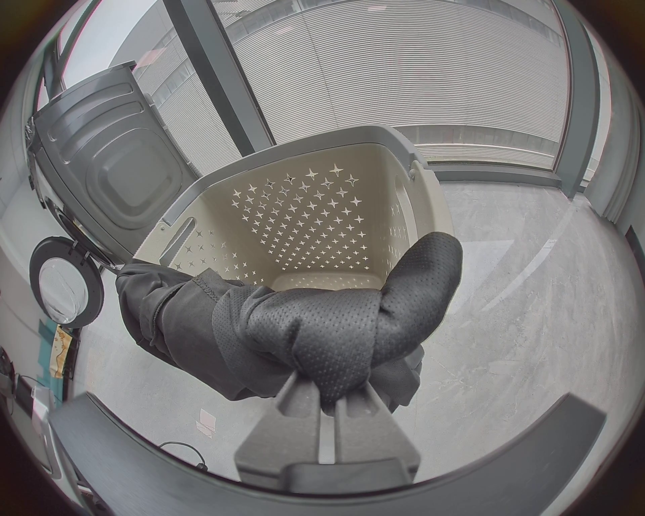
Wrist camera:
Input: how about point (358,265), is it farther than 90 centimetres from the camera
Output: No
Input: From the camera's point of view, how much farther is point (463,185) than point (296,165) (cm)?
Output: 31.0 centimetres
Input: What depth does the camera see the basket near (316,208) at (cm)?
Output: 31.4 centimetres
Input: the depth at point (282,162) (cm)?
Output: 25.5 centimetres
